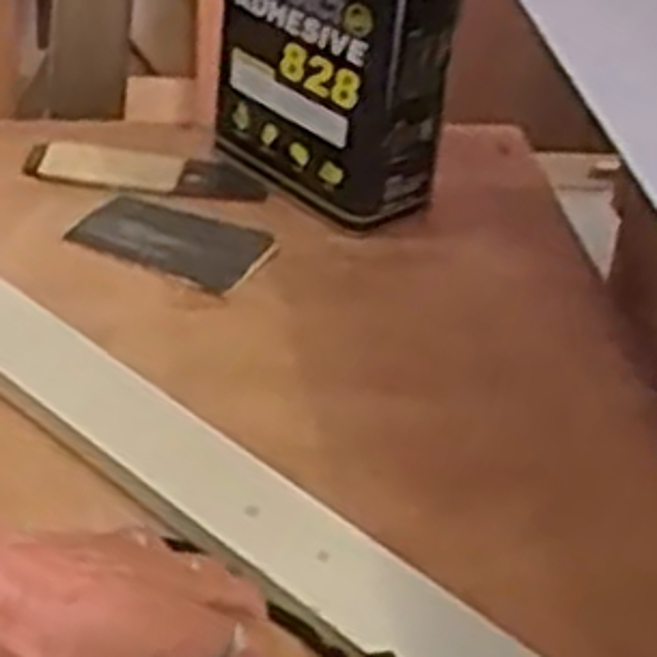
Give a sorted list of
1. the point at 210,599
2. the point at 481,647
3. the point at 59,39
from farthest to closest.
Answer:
the point at 59,39, the point at 481,647, the point at 210,599

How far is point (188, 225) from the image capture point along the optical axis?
101.5 centimetres

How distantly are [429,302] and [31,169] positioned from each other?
12.96 inches

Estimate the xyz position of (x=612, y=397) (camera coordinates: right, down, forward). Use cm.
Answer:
(18.2, 4.4, 88.4)

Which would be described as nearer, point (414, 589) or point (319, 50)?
point (414, 589)

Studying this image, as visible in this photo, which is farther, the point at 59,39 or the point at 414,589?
the point at 59,39

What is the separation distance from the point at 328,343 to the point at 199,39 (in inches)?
36.14

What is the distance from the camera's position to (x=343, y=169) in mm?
1013

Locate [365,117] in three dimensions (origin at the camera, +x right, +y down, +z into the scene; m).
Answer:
(0.026, -0.152, 0.988)

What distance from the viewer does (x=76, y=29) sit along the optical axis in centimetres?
168.9

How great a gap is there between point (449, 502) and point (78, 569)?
28.3 centimetres

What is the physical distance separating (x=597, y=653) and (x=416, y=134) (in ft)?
1.51

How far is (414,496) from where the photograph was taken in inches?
30.44

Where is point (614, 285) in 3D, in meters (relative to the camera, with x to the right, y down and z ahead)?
(0.208, -0.032, 1.004)

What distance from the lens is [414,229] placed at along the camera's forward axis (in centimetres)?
105.0

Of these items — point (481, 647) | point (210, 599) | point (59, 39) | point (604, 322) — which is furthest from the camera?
point (59, 39)

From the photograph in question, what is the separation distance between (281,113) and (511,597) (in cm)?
45.4

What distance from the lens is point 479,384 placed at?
0.88 metres

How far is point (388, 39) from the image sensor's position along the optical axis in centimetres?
95.2

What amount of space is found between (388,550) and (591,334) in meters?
0.28

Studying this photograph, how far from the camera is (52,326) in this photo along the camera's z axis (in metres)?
0.86

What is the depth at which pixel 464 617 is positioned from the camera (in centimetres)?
68.5

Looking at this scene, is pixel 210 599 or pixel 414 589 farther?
pixel 414 589
